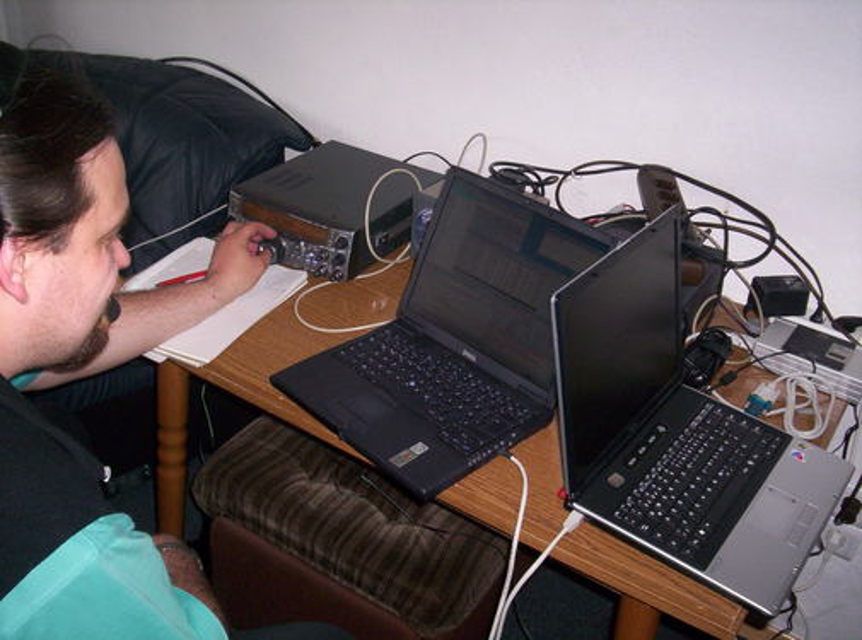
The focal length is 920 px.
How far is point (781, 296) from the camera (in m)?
1.605
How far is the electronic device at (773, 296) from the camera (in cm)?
163.1
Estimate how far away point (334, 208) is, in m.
1.767
